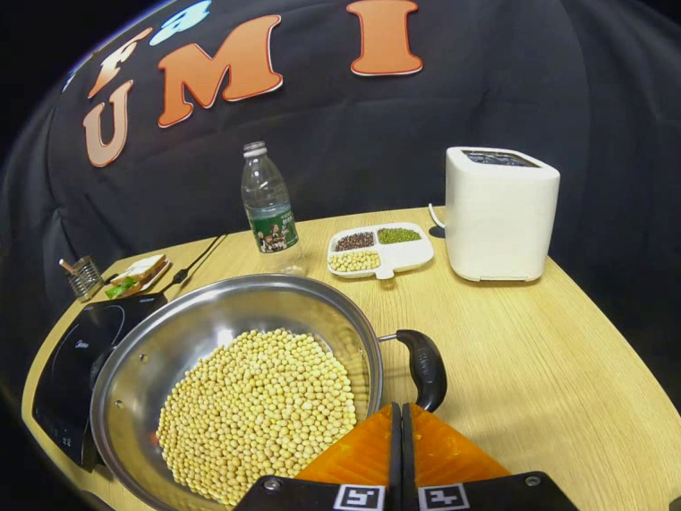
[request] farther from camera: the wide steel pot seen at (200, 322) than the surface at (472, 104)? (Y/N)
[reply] N
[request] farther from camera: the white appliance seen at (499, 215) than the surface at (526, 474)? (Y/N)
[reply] Y
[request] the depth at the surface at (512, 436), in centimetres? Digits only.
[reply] 13.1
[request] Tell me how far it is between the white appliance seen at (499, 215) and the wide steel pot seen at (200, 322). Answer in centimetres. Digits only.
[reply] 33.1
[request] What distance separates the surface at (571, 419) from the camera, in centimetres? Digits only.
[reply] 12.3
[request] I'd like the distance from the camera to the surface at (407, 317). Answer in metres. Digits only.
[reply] 0.277
